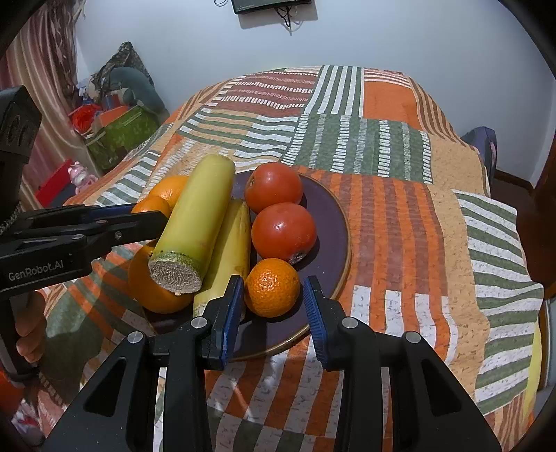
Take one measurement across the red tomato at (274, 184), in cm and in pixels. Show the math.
Physical span ~ 4.8 cm
Edges: (244, 192), (300, 179)
Span in the image = sqrt((300 - 244)**2 + (192 - 179)**2) = 57 px
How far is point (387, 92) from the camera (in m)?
0.328
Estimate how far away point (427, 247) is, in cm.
14.2
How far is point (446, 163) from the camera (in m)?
0.237
